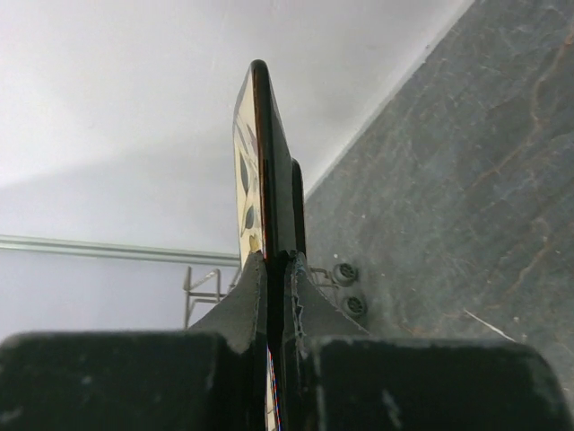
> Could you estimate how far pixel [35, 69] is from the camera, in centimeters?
50.4 centimeters
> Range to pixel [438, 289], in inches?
15.8 inches
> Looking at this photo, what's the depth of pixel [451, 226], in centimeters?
39.4 centimeters
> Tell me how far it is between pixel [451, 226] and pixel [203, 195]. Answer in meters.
0.542 meters
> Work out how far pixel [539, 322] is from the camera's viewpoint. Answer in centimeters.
29.7 centimeters
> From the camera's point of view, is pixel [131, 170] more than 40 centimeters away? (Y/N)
Y
